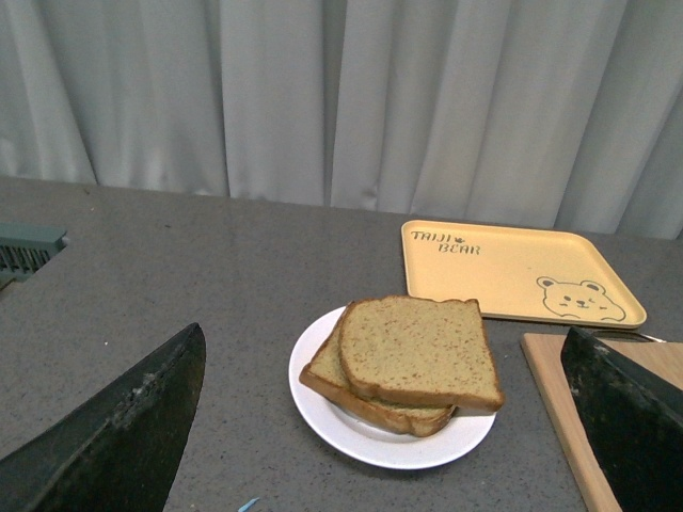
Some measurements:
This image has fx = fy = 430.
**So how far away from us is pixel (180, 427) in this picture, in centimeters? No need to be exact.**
It's 9 centimeters away.

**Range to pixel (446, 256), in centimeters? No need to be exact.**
Roughly 65 centimeters from the viewpoint.

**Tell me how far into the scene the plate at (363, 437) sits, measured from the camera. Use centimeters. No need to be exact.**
It's 36 centimeters away.

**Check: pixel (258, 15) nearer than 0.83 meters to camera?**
Yes.

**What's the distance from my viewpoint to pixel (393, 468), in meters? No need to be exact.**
It's about 0.36 meters away.

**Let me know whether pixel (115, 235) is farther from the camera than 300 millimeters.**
Yes.

